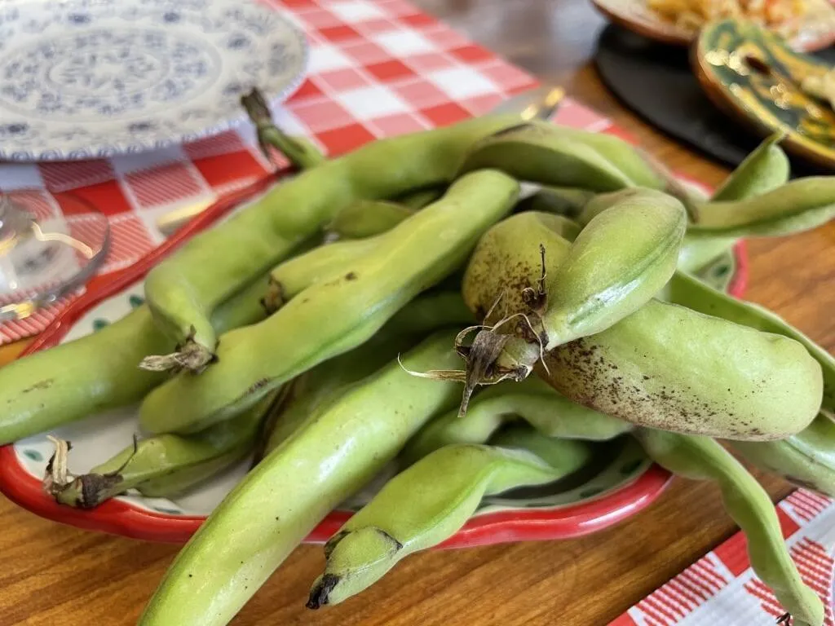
the green bean pod near (296, 223) how wide 2.0 cm
